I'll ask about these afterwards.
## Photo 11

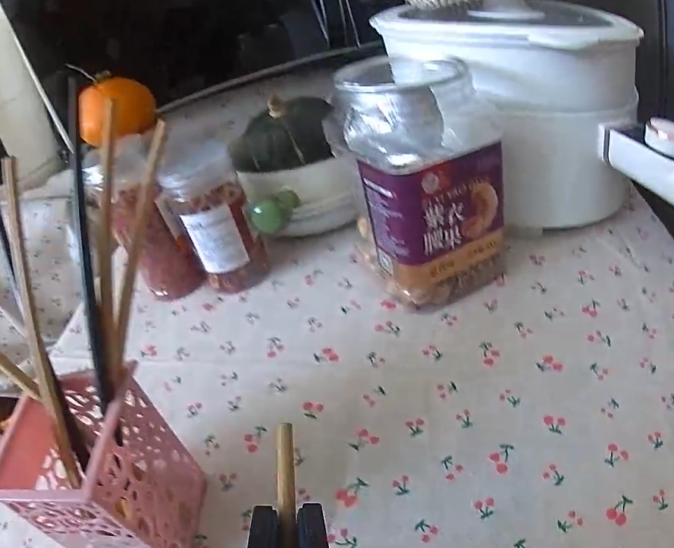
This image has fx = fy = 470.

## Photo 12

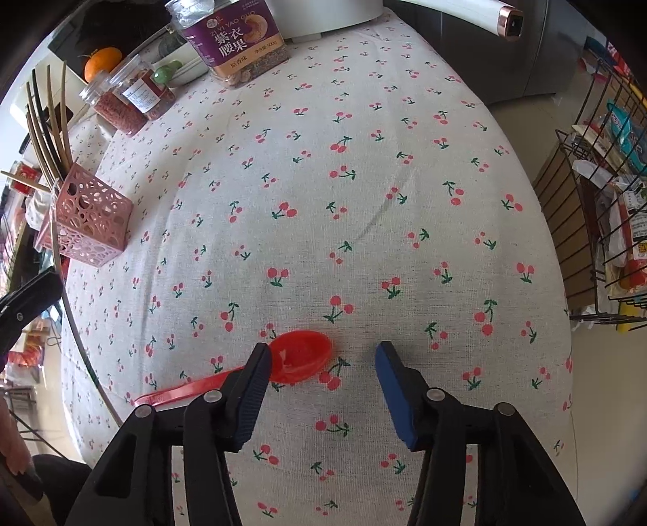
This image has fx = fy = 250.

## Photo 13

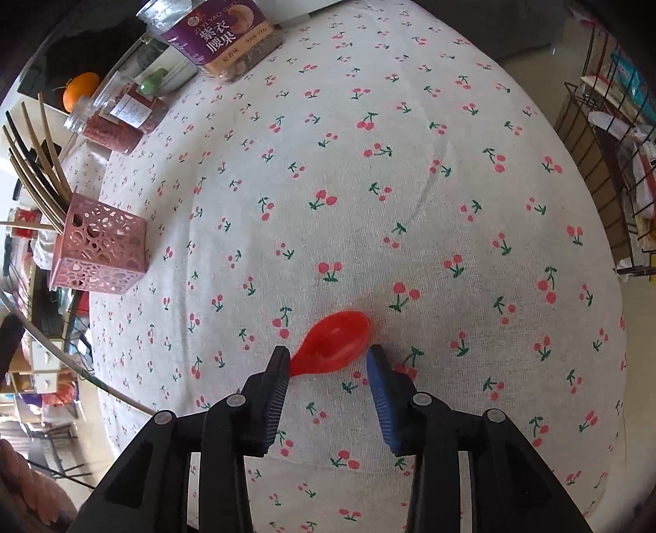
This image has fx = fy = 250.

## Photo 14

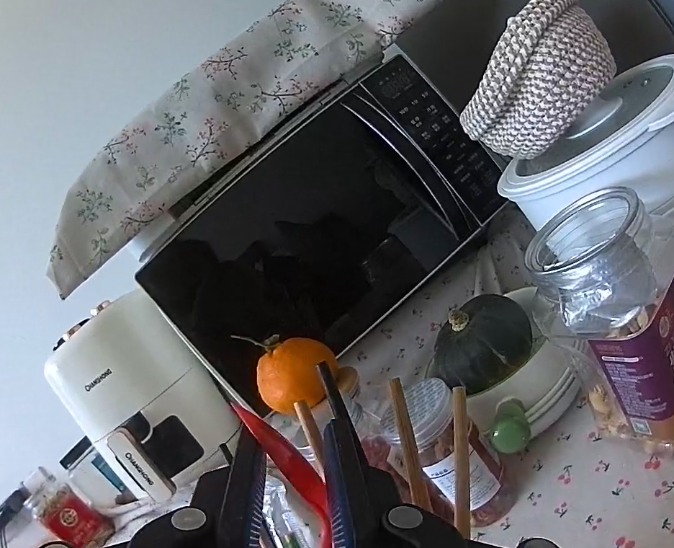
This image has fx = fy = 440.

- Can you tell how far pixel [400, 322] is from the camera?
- About 0.574 m from the camera.
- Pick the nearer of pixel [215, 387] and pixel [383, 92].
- Going with pixel [383, 92].
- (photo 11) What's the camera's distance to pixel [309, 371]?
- The camera is 0.309 m from pixel [309, 371].
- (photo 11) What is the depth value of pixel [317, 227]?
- About 0.417 m.
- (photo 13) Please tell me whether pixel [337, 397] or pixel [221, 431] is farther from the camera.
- Pixel [337, 397] is further away.
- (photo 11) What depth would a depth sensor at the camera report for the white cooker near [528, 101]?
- 0.299 m from the camera.
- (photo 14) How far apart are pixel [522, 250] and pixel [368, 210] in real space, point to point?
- Somewhere around 0.238 m.
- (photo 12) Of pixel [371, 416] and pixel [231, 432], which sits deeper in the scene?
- Pixel [371, 416] is the more distant one.
